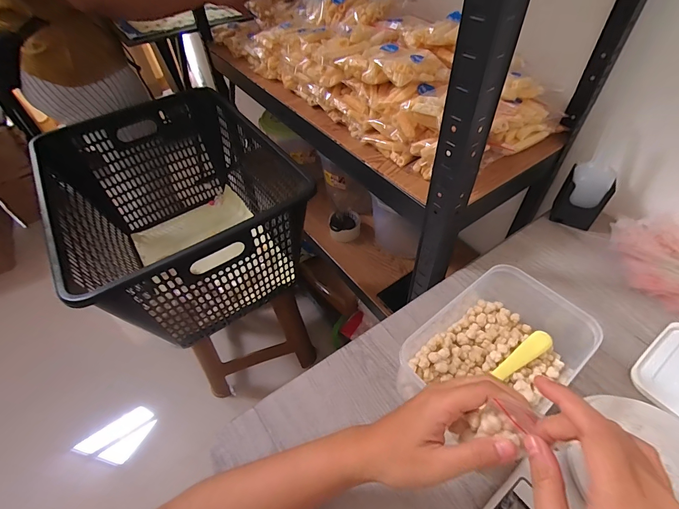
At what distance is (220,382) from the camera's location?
1.118 meters

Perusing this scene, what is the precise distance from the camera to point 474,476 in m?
0.353

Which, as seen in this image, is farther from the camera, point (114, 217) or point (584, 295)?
point (114, 217)

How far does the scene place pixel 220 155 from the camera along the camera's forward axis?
1.078 metres

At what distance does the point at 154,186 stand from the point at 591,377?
3.658 feet

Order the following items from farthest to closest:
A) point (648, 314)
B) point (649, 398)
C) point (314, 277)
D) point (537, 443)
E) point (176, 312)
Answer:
1. point (314, 277)
2. point (176, 312)
3. point (648, 314)
4. point (649, 398)
5. point (537, 443)

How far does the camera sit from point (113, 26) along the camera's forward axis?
3.525ft

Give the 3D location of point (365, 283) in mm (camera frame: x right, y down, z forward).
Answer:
(66, 74, 867)

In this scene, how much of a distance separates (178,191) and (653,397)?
45.46 inches

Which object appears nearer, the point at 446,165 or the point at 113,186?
the point at 446,165

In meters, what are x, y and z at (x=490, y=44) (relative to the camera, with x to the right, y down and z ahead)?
(0.135, -0.188, 0.307)

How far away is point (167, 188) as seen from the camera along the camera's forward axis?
105.4cm

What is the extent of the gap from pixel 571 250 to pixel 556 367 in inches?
9.09

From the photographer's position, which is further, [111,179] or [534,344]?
[111,179]

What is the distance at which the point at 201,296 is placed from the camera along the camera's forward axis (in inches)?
25.22

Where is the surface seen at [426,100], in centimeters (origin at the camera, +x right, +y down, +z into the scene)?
(11.7, -20.7, 46.2)

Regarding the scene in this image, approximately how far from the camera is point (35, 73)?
89.1 cm

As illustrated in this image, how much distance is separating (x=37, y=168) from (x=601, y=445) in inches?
41.01

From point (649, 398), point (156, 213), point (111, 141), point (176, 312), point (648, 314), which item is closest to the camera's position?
point (649, 398)

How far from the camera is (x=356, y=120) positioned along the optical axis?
573mm

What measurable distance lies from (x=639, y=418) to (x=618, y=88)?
0.455 meters

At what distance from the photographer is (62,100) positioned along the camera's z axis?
982 millimetres

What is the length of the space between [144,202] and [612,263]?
44.58 inches
